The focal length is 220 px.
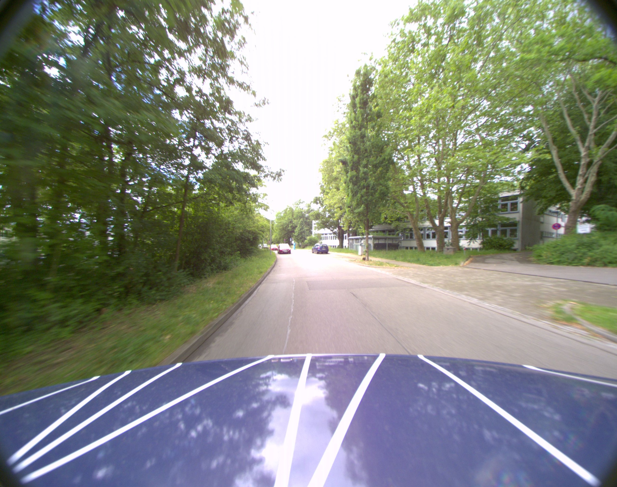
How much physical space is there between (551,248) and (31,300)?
73.0ft

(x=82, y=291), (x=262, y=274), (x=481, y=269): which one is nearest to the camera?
(x=82, y=291)

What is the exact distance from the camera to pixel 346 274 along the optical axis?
36.4ft

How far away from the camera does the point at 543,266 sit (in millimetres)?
12496

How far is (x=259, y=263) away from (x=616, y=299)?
15127 millimetres

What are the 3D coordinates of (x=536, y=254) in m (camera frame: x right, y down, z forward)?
(15.41, 0.55, 14.70)

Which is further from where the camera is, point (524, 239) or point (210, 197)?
point (524, 239)

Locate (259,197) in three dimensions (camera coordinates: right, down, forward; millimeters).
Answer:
(-8121, -7885, 35308)

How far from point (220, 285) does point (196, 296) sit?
4.66 feet

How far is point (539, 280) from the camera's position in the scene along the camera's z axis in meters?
8.45

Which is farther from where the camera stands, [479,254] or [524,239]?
[524,239]

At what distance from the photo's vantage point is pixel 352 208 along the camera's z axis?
50.1ft

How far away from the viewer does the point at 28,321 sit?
325 centimetres

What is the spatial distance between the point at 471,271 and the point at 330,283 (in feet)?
25.8

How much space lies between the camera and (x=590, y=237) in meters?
12.0

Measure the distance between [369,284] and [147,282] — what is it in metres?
7.27

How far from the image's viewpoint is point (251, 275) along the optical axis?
1058 centimetres

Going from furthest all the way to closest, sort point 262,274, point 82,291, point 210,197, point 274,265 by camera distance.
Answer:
point 274,265 → point 262,274 → point 210,197 → point 82,291

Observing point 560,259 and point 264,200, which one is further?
point 264,200

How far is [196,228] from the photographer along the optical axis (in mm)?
9951

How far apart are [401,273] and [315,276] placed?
438 centimetres

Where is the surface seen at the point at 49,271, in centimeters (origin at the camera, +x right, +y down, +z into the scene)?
(-414, 40, 344)

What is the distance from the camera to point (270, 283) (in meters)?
9.24
